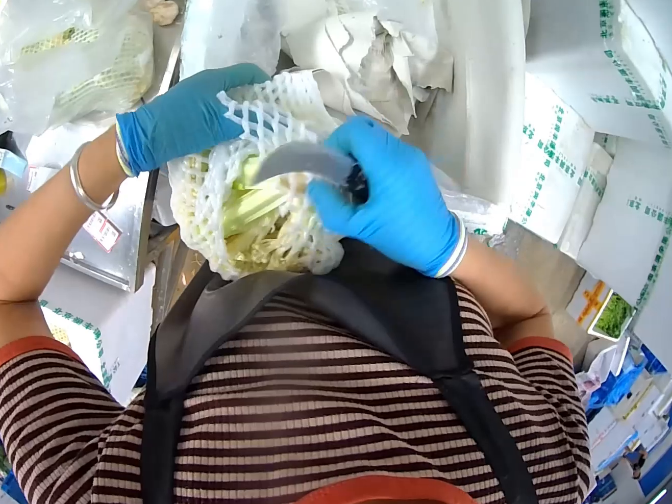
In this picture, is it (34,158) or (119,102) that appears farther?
(34,158)

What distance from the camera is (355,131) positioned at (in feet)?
0.65

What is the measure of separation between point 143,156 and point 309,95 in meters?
0.16

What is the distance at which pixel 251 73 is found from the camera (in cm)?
23.5

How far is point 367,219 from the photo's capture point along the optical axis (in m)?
0.22

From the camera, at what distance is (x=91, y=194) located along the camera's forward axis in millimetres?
184

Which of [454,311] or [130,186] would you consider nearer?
[454,311]

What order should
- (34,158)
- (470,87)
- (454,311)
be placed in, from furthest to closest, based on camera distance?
(34,158)
(470,87)
(454,311)

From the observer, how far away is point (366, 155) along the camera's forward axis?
0.651 ft

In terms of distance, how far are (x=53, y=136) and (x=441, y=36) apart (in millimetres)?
901

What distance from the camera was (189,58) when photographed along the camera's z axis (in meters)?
0.27

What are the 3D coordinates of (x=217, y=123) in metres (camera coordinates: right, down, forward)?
(-0.084, -0.095, 0.205)

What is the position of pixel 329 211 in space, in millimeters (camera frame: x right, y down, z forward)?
(-4, -29, 221)

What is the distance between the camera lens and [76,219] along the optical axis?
188 mm

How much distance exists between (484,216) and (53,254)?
487 millimetres

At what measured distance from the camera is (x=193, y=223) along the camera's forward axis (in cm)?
24.4

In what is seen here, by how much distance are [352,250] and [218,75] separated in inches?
8.32

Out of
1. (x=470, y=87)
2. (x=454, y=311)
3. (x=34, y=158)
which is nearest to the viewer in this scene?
(x=454, y=311)

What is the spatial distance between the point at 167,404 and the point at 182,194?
16.9 cm

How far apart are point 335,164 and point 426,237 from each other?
84 millimetres

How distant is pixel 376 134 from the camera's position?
0.20 metres

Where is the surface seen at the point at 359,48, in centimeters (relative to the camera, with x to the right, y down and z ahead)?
(4.8, -30.8, 40.8)
